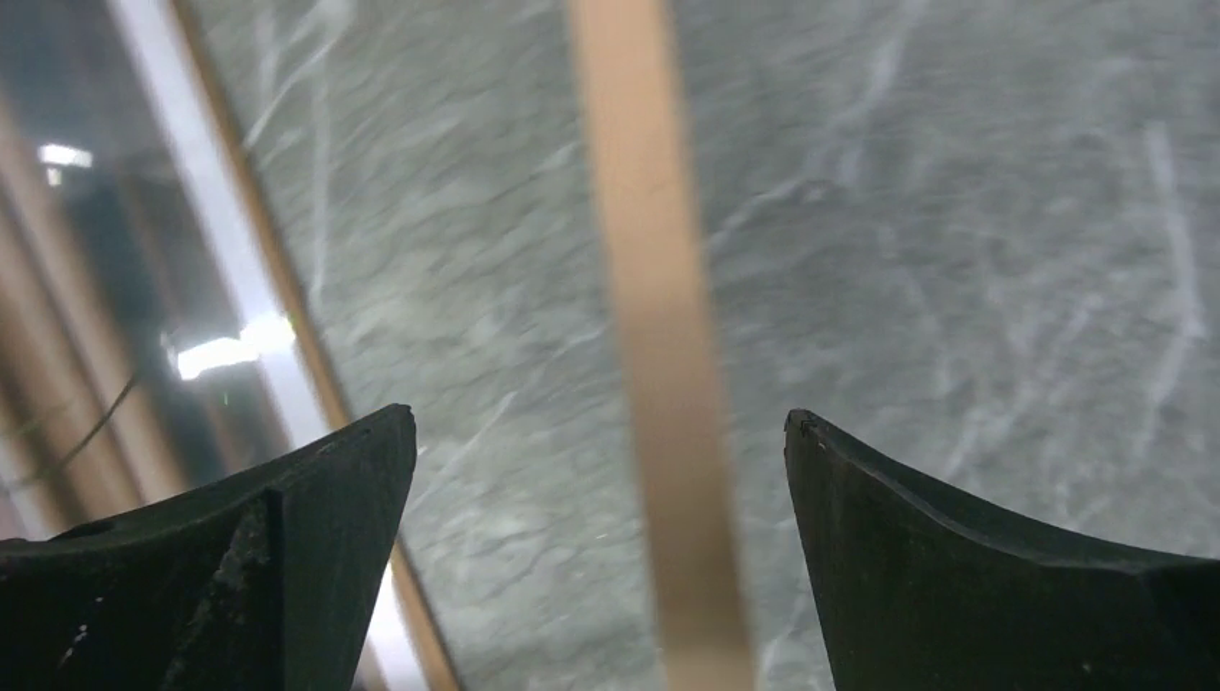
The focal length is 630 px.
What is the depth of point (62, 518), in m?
0.253
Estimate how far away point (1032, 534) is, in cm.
7.5
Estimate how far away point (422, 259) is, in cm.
25.5
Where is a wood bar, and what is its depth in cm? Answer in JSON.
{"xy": [653, 258], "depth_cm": 15.0}
